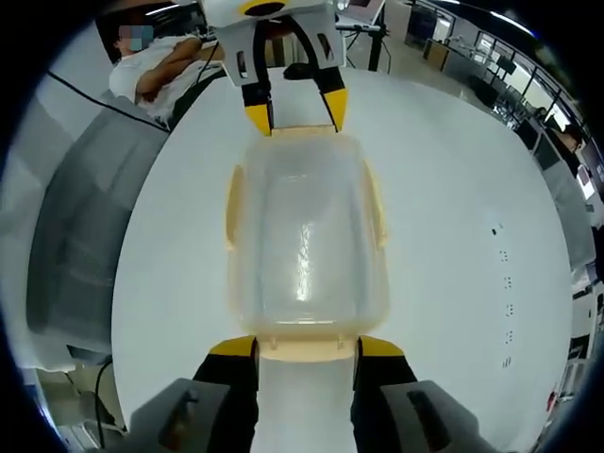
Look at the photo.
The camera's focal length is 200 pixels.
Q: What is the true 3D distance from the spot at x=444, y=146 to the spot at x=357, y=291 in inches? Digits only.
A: 12.3
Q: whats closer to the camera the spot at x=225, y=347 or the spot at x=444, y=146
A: spot at x=225, y=347
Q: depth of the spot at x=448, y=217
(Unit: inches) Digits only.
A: 8.5
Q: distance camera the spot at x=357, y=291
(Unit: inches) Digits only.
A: 7.4
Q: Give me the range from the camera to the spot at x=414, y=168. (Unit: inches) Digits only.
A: 9.6
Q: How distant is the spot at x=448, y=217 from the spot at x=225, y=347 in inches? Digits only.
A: 11.2
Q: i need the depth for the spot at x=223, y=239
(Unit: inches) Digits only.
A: 8.4
